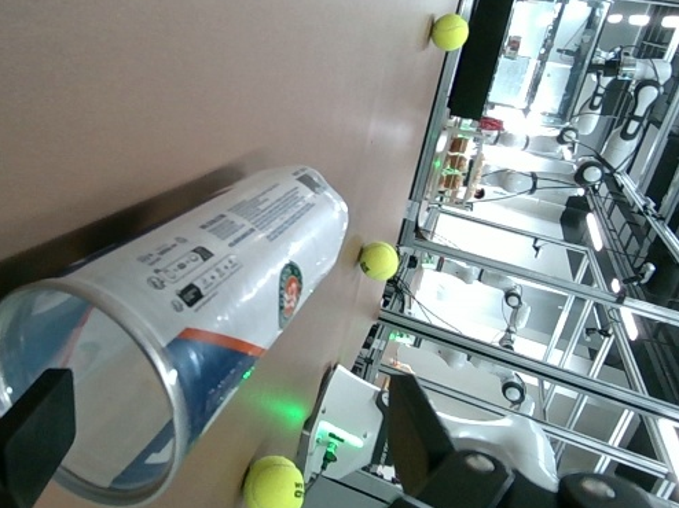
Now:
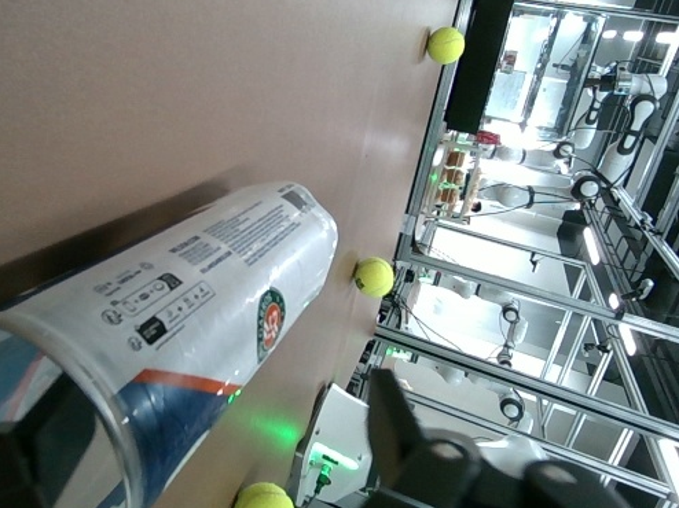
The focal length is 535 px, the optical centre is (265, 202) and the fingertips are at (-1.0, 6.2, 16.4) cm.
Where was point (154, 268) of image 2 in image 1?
[188, 242]
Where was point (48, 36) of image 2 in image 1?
[93, 32]
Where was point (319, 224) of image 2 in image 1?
[331, 205]
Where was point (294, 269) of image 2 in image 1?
[310, 246]
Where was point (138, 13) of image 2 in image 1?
[167, 9]
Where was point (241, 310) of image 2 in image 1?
[265, 281]
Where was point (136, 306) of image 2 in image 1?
[176, 274]
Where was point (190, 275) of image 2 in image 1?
[220, 248]
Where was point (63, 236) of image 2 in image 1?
[103, 215]
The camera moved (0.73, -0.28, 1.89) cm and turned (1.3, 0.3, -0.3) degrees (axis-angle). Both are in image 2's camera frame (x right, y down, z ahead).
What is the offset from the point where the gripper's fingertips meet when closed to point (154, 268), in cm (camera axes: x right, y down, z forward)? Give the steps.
In image 1: (188, 242)
Lens distortion: small
Without the rotation = (188, 242) rotated by (-1.3, -0.3, 0.3) degrees = (185, 254)
Parallax in x = 185 − 154 = 31 px
Pixels from centre = 185 − 265 = -80 px
Depth = (focal length × move right − pixels from centre × move ahead) / parallax = (535 × 0.73 − (-80) × 1.89) / 31 = (390.55 − (-151.2)) / 31 = 541.75 / 31 = 17.5 cm
Right of the camera = (x − centre x) × depth / focal length = (154 − 265) × 17.5 / 535 = -3.6 cm
Down from the camera = (y − centre y) × depth / focal length = (268 − 202) × 17.5 / 535 = 2.2 cm
Offset = (right, down, depth) − fingertips = (-3.6, 2.2, 17.5) − (-1.0, 6.2, 16.4) = (-2.6, -4.0, 1.1) cm
Would closing now pinch that exact spot? no
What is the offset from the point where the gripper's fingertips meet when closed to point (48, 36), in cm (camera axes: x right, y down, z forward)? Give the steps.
In image 1: (93, 32)
Lens distortion: small
Without the rotation = (93, 32) rotated by (-1.3, -0.3, 0.3) degrees = (92, 44)
Parallax in x = 92 − 48 = 44 px
Pixels from centre = 92 − 265 = -173 px
Depth = (focal length × move right − pixels from centre × move ahead) / parallax = (535 × 0.73 − (-173) × 1.89) / 44 = (390.55 − (-326.97)) / 44 = 717.52 / 44 = 16.3 cm
Right of the camera = (x − centre x) × depth / focal length = (48 − 265) × 16.3 / 535 = -6.6 cm
Down from the camera = (y − centre y) × depth / focal length = (36 − 202) × 16.3 / 535 = -5.1 cm
Offset = (right, down, depth) − fingertips = (-6.6, -5.1, 16.3) − (-1.0, 6.2, 16.4) = (-5.6, -11.3, -0.1) cm
Would closing now pinch that exact spot? no
